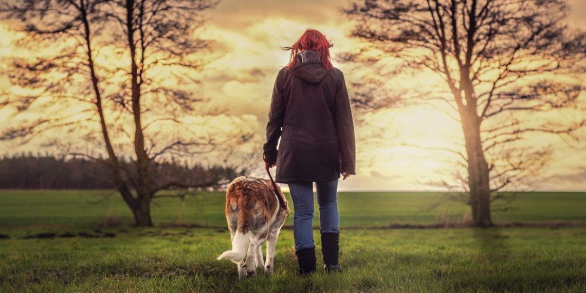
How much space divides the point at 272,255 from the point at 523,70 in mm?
15419

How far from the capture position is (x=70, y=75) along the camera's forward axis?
17.9 m

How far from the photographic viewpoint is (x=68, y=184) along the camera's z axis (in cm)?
3619

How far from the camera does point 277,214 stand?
18.1 ft

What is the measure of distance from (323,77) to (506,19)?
581 inches

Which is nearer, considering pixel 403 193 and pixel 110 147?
pixel 110 147

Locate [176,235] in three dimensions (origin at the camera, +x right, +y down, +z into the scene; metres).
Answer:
(-3.63, 2.77, 16.11)

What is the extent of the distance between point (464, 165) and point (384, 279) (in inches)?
542

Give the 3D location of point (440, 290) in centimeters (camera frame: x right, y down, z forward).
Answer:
(127, 124, 444)

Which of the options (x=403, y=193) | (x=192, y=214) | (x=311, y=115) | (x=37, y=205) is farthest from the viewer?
(x=403, y=193)

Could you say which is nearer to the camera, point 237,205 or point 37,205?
point 237,205

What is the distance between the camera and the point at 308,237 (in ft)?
17.2

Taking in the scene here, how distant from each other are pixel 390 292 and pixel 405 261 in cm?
223

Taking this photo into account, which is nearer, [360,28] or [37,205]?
[360,28]

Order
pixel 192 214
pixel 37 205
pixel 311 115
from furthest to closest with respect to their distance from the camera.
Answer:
1. pixel 37 205
2. pixel 192 214
3. pixel 311 115

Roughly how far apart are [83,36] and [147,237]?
7.80m

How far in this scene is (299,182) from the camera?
517 cm

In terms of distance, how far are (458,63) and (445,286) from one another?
48.2ft

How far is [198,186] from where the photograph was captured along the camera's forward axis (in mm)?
18906

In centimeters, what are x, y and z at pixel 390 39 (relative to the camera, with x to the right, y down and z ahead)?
(352, -385, 1858)

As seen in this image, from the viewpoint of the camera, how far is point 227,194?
5.24m

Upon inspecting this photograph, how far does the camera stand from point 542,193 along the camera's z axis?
201ft

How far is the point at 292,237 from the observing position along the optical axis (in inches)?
602
